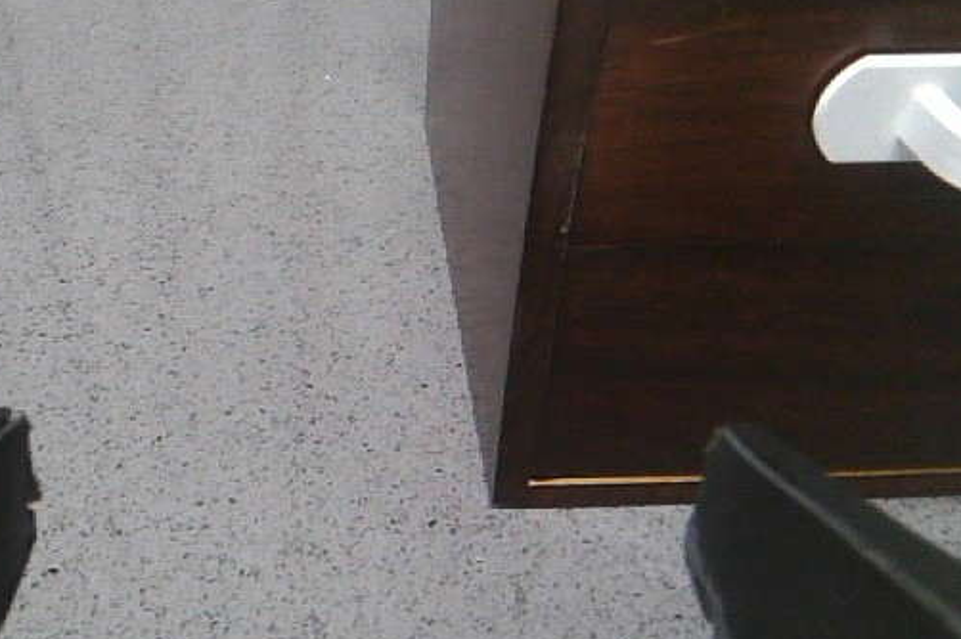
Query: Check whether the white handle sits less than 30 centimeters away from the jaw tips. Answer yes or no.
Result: yes
